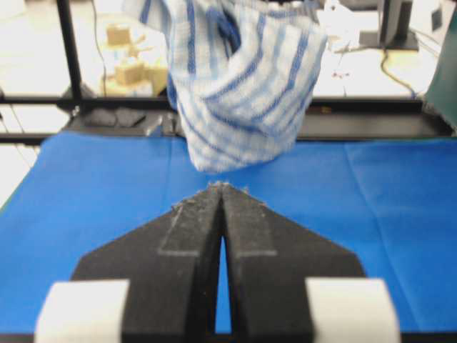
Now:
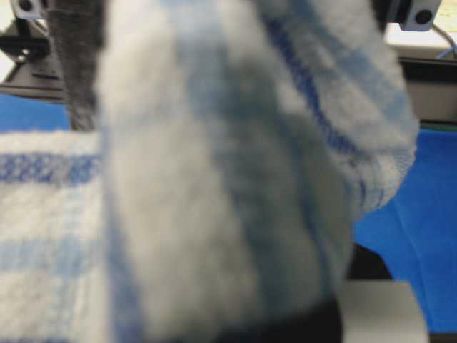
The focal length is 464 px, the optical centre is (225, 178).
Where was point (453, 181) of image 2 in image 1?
[406, 176]
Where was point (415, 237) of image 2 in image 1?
[376, 209]
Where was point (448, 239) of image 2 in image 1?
[401, 210]
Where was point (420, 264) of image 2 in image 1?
[380, 224]
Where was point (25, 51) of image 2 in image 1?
[77, 108]
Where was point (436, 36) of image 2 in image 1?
[399, 88]
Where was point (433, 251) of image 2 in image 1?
[389, 217]
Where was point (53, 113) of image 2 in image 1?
[102, 145]
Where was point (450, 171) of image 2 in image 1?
[404, 170]
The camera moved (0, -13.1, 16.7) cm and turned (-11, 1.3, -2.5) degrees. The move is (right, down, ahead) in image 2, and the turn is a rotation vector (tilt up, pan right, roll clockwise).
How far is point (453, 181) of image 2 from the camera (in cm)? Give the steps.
Same point in image 1: (406, 176)
Lens distortion: small
With the camera's turn undone = (406, 176) rotated by (11, -1.3, 2.5) degrees = (399, 94)
Disparity in y = 94 - 181 = -87 px
Pixels from centre = 94 - 178 = -84 px
Depth = (focal length × move down - pixels from centre × move ahead) / disparity = (464 × (-13.1) - (-84) × 16.7) / (-87) = (-6078.4 - (-1402.8)) / (-87) = -4675.6 / (-87) = 53.7 cm
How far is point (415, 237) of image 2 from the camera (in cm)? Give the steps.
Same point in image 1: (376, 209)
Lens distortion: small
With the camera's turn undone = (376, 209) rotated by (11, -1.3, 2.5) degrees = (365, 126)
Disparity in y = 126 - 237 = -111 px
Pixels from centre = 126 - 178 = -52 px
Depth = (focal length × move down - pixels from centre × move ahead) / disparity = (464 × (-13.1) - (-52) × 16.7) / (-111) = (-6078.4 - (-868.4)) / (-111) = -5210 / (-111) = 46.9 cm
